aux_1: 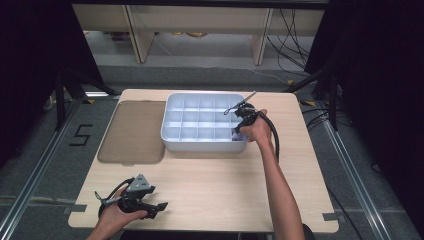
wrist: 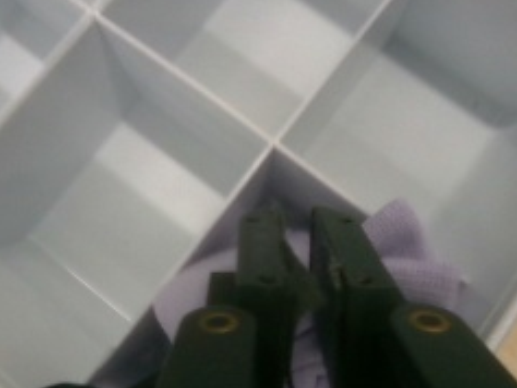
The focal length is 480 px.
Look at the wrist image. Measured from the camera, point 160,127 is 7.1 inches away.
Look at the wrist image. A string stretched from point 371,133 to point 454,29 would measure 1.7 inches.
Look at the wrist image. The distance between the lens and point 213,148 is 7.0 inches.
